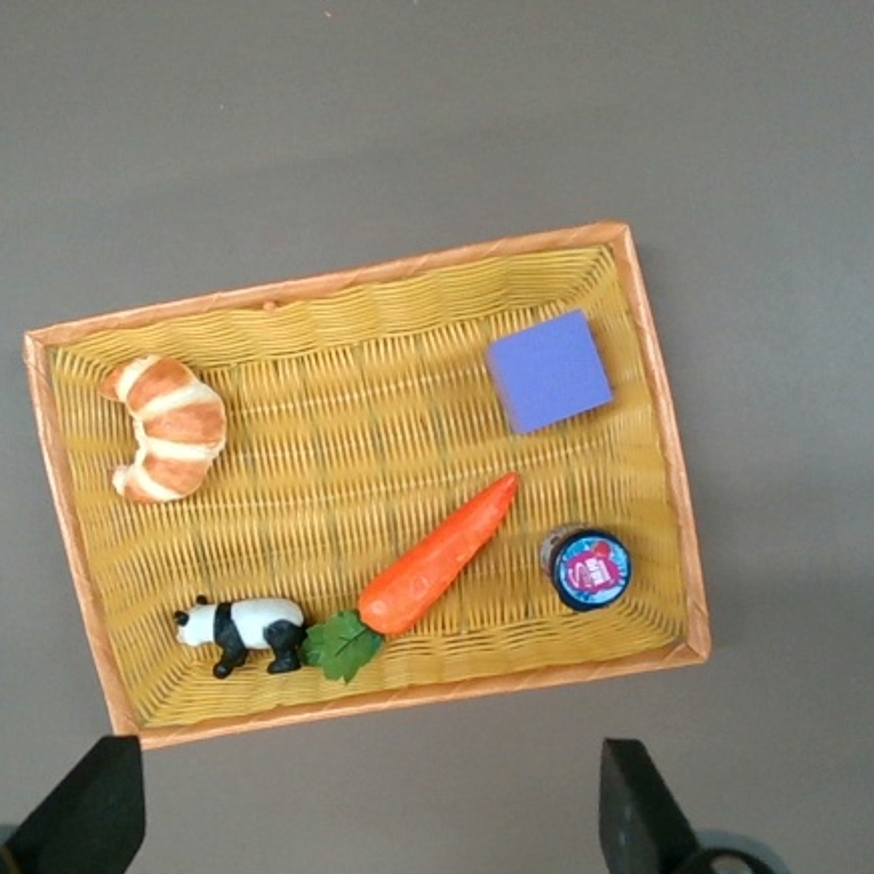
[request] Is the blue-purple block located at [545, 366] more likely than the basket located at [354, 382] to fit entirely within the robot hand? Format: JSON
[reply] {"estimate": "yes"}
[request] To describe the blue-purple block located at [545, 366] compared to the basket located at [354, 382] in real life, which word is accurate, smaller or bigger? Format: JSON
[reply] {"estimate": "smaller"}
